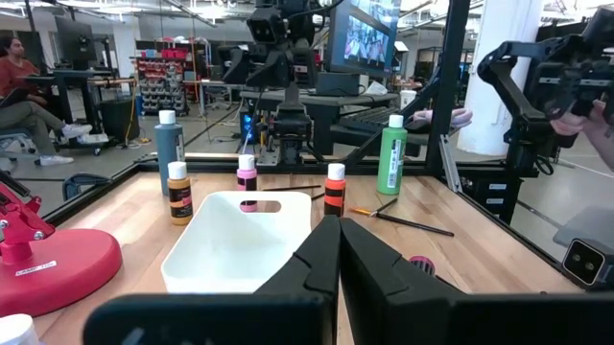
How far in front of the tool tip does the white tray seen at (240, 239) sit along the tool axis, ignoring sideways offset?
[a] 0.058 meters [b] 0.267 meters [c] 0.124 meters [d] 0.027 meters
b
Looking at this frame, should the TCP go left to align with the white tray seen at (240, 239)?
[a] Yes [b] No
a
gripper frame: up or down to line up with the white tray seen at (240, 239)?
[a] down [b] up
a
